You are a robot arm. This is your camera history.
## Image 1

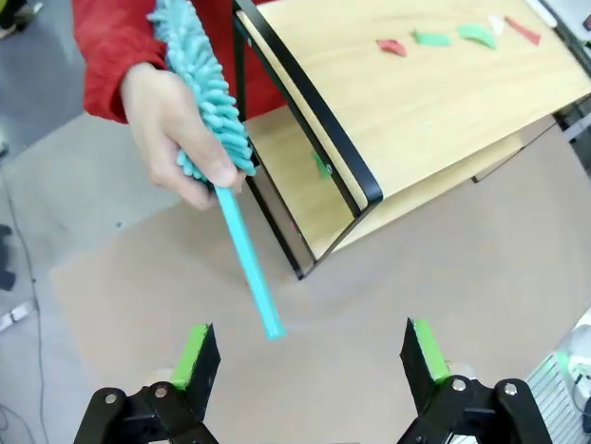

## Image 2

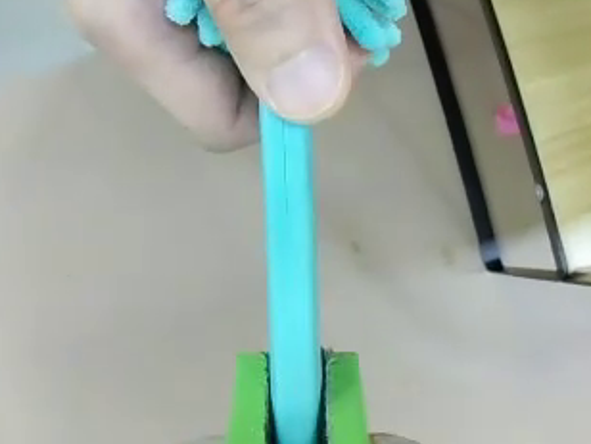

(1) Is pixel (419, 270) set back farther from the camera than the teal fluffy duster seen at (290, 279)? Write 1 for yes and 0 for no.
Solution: 1
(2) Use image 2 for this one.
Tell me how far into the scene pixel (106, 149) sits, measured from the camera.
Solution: Its depth is about 45.3 centimetres.
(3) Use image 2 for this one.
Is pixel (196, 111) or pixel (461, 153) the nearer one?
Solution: Should be pixel (196, 111).
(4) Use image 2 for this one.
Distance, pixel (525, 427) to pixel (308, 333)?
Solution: About 34.9 centimetres.
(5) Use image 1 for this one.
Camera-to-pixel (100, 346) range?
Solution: 47.2 centimetres, roughly.
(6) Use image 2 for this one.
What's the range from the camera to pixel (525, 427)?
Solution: Roughly 42.6 centimetres from the viewpoint.
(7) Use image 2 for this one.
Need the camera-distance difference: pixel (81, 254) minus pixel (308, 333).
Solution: by 32.1 centimetres
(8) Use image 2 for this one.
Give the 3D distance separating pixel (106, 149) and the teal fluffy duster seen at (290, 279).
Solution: I get 35.1 centimetres.
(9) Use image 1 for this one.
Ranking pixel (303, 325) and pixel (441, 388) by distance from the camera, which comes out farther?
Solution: Pixel (303, 325) sits farther back.
